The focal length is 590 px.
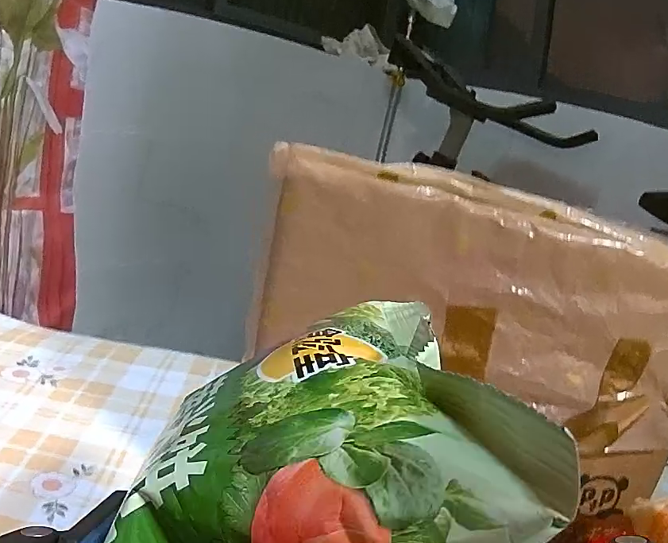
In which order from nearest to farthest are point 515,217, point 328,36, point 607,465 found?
1. point 515,217
2. point 607,465
3. point 328,36

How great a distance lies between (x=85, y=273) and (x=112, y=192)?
0.18m

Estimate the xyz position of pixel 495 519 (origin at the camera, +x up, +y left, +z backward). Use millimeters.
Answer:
(-35, -24, -78)

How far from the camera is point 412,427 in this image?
9.2 cm

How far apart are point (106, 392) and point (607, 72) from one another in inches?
63.09

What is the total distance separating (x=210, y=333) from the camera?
151.4cm

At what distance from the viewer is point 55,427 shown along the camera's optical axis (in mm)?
398

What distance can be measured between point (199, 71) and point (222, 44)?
10.0cm

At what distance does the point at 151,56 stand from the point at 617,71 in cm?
124.0

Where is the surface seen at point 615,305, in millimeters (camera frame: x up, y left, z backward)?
(-15, -165, -319)

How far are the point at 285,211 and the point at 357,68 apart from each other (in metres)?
1.55

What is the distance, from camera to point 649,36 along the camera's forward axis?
1.42 m

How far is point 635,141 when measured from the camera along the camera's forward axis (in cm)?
139.5

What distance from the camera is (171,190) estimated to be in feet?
4.33

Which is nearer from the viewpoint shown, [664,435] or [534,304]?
[534,304]

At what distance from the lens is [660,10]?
1.38 meters

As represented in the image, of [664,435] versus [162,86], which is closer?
[664,435]

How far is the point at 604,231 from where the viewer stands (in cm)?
31.2

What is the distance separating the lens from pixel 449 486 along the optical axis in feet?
0.27

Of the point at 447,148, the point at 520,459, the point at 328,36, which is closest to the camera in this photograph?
the point at 520,459

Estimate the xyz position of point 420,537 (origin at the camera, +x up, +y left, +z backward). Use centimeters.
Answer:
(-3.7, -1.3, -7.8)

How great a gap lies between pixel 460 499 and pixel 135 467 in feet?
1.13

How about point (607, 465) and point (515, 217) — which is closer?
point (515, 217)
